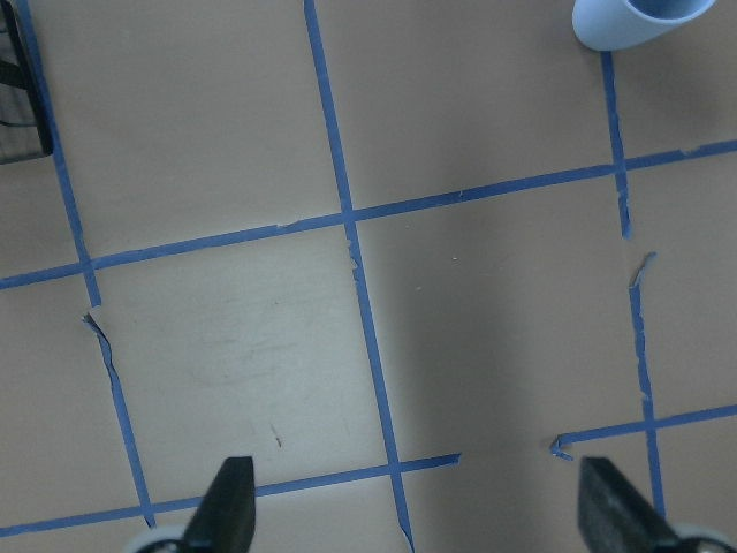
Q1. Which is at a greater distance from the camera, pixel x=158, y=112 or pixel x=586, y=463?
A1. pixel x=158, y=112

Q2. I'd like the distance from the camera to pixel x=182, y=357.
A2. 48.8 centimetres

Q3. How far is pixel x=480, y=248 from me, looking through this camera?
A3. 47.3 centimetres

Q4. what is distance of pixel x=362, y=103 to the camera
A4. 45.9 centimetres

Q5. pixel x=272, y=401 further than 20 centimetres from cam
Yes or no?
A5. yes

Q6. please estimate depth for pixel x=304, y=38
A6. 45.2 centimetres

